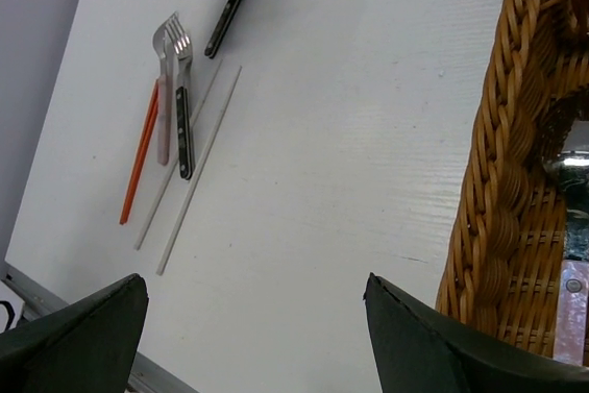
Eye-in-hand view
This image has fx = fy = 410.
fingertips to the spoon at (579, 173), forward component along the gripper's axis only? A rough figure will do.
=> 0.07 metres
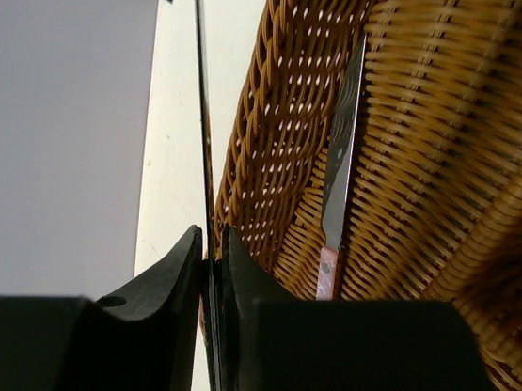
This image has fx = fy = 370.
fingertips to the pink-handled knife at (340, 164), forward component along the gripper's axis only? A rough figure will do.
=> 0.07 metres
